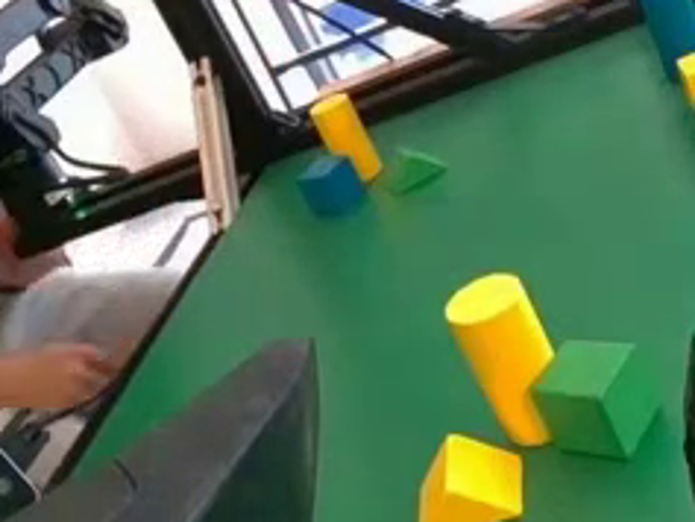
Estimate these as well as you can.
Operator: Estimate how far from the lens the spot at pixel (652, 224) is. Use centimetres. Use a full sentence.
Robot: The spot at pixel (652, 224) sits 45.5 cm from the camera.
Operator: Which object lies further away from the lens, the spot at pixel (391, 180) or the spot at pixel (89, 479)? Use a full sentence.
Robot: Of the spot at pixel (391, 180) and the spot at pixel (89, 479), the one sitting further away is the spot at pixel (391, 180).
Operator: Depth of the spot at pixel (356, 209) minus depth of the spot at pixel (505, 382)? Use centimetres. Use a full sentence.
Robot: The camera's distance to the spot at pixel (356, 209) is greater than its distance to the spot at pixel (505, 382) by 29.4 cm.
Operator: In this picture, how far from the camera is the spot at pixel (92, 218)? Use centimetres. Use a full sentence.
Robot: The spot at pixel (92, 218) appears at a camera distance of 89.1 cm.
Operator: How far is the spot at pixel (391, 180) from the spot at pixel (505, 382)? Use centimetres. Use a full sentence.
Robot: Going straight from the spot at pixel (391, 180) to the spot at pixel (505, 382) covers 31.4 cm.
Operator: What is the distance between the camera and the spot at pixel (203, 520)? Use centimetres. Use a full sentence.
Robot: From the lens, the spot at pixel (203, 520) is about 6.9 cm away.
